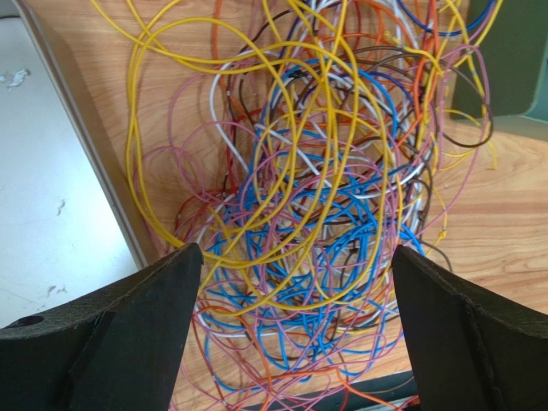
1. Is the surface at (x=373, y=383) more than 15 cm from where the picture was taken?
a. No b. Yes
b
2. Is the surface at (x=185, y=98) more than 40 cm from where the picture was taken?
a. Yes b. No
b
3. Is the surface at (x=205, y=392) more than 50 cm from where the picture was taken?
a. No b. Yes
a
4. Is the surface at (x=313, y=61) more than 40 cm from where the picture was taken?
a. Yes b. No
b
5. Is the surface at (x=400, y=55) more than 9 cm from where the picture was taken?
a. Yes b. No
a
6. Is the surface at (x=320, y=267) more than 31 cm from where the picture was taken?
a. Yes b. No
b
